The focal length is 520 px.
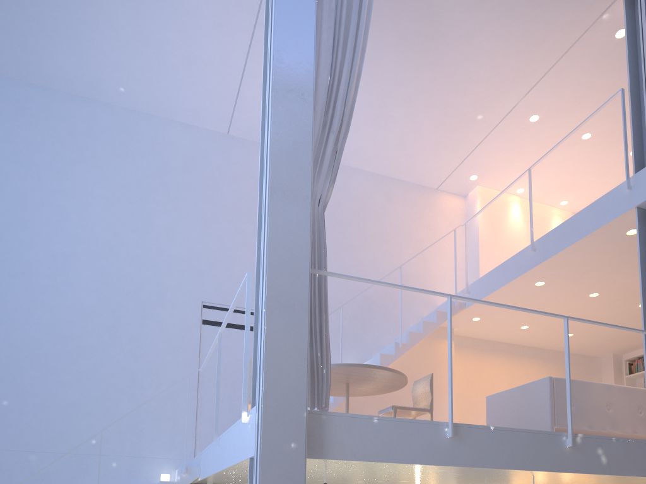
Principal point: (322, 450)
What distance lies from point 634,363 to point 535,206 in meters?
1.68

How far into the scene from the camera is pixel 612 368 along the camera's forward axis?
15.7 feet

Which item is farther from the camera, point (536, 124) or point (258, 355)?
point (536, 124)

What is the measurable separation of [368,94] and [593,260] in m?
1.78

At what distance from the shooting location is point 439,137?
3.71m

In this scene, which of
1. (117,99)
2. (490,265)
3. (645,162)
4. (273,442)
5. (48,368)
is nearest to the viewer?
(273,442)

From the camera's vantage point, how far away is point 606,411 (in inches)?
105

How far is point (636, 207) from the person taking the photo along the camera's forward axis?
2524 mm

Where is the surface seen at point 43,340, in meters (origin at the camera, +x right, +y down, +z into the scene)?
(-1.70, -0.67, 3.16)

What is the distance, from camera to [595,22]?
2826mm

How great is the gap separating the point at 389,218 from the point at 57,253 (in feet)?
7.95

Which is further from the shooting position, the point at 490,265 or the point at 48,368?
the point at 490,265

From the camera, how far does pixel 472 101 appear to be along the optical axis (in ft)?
11.1

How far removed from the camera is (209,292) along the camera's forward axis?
139 inches

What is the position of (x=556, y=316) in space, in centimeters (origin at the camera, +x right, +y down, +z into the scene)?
(96, -55, 214)

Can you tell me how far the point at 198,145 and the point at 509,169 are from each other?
236 centimetres

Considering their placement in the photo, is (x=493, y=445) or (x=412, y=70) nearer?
(x=493, y=445)

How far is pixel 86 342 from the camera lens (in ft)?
10.6

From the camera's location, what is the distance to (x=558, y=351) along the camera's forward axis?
4.72 meters

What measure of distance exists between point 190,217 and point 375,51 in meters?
1.51

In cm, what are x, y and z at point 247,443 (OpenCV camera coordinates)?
(-26, -2, 178)

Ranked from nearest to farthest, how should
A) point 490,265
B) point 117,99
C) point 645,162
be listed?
1. point 645,162
2. point 117,99
3. point 490,265

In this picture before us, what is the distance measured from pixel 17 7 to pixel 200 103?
105 centimetres
